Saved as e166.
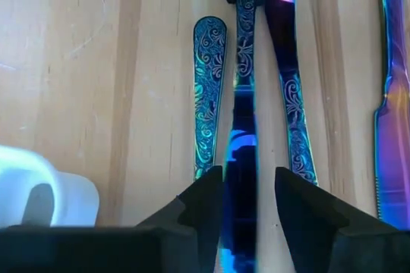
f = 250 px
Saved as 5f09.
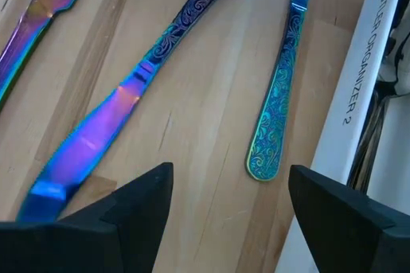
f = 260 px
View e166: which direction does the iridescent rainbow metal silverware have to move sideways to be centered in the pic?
left
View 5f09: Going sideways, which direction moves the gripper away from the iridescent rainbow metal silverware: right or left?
right
